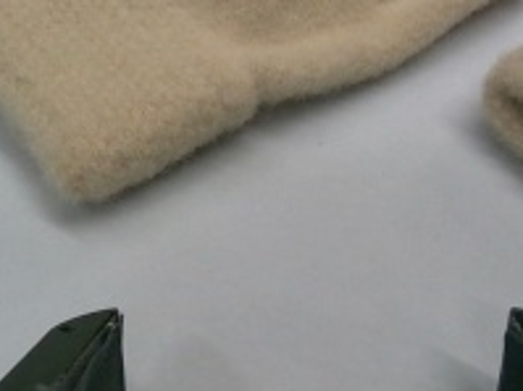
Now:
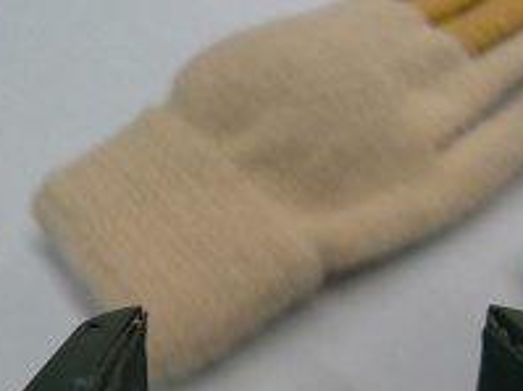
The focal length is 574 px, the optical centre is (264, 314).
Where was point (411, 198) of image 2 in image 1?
[351, 37]
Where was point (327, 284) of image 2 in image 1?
[260, 117]
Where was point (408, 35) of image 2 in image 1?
out of view
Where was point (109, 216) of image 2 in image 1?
[23, 31]
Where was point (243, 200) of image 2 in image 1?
[173, 23]
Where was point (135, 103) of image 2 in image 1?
out of view
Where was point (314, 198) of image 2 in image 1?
[250, 31]
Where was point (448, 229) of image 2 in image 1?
[387, 77]
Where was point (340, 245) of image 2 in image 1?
[276, 74]
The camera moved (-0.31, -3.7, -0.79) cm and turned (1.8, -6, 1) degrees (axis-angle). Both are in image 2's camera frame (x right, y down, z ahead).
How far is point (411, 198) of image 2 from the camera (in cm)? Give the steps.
Match in image 1: (351, 37)
Lens distortion: small
Without the rotation = (351, 37) rotated by (-1.8, 6, -1) degrees = (407, 51)
Shift in y = 51 − 198 = -147 px
Pixels from centre = 51 − 314 = -263 px
Depth = (focal length × move down − pixels from centre × move ahead) ÷ shift = (574 × (-3.7) − (-263) × (-0.79)) ÷ (-147) = (-2123.8 − 207.77) ÷ (-147) = -2331.57 ÷ (-147) = 15.9 cm
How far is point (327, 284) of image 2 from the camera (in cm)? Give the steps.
Match in image 1: (260, 117)
Lens distortion: small
Without the rotation = (260, 117) rotated by (-1.8, 6, -1) degrees = (317, 136)
Shift in y = 136 − 284 = -148 px
Pixels from centre = 136 − 314 = -178 px
Depth = (focal length × move down − pixels from centre × move ahead) ÷ shift = (574 × (-3.7) − (-178) × (-0.79)) ÷ (-148) = (-2123.8 − 140.62) ÷ (-148) = -2264.42 ÷ (-148) = 15.3 cm
